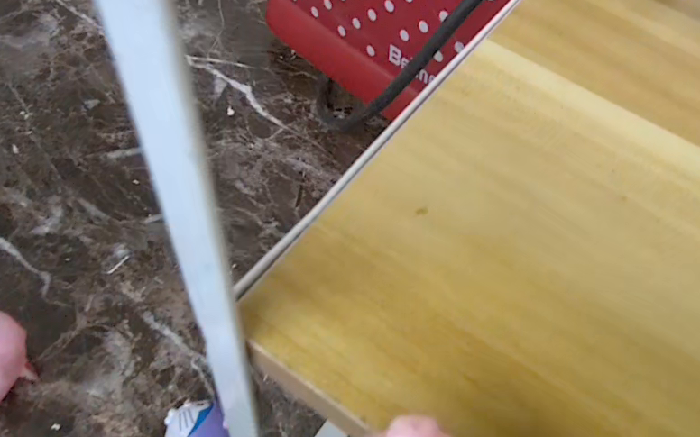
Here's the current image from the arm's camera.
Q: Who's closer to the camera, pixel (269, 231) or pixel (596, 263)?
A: pixel (596, 263)
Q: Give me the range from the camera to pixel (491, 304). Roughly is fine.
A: 0.13 metres
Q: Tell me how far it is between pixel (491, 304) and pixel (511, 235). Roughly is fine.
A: 0.02 metres
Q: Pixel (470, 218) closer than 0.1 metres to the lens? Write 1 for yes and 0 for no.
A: 0
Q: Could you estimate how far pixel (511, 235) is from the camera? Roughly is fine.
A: 0.15 metres
